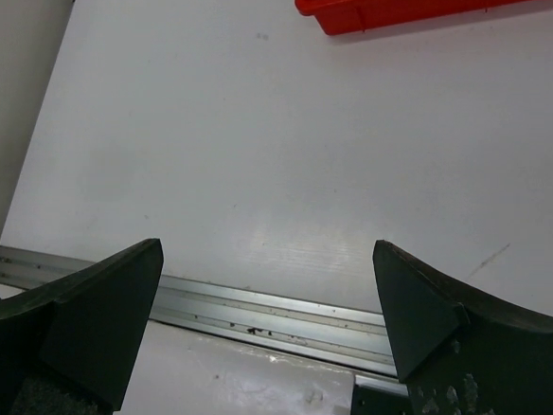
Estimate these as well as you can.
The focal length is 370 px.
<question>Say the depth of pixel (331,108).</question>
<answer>492 mm</answer>
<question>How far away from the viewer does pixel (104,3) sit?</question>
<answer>795 mm</answer>
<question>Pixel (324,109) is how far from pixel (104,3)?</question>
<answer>615 mm</answer>
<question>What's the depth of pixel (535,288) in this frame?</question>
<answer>350 mm</answer>
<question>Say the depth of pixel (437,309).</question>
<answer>89 mm</answer>
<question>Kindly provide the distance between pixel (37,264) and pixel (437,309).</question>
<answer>776 mm</answer>
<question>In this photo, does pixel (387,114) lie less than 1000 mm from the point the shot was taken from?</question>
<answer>yes</answer>
